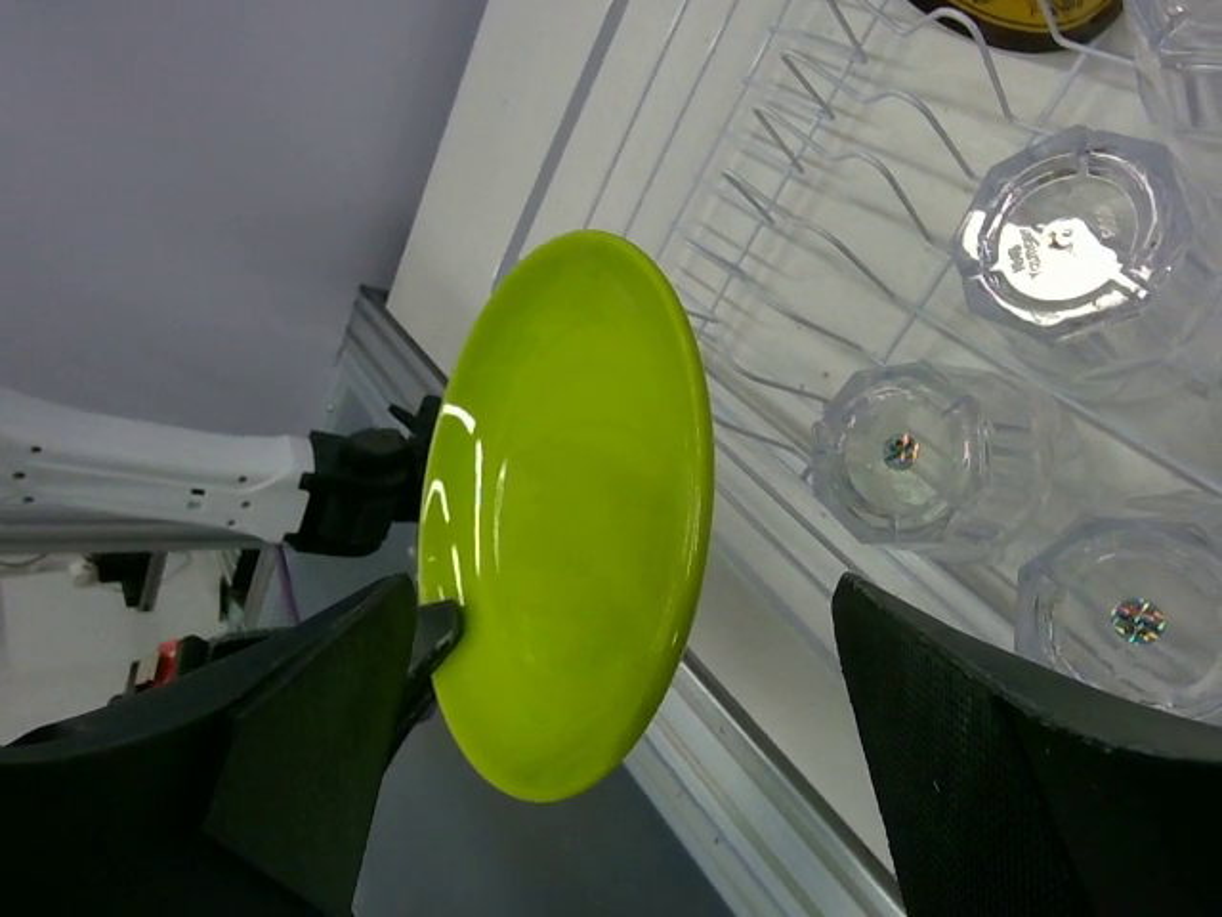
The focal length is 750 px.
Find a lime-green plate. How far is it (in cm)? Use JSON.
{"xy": [566, 514], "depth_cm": 21.4}
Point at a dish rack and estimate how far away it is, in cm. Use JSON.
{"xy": [804, 253], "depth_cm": 42.3}
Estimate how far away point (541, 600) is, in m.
0.220
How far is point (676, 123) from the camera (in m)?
0.494
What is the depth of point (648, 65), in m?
0.516
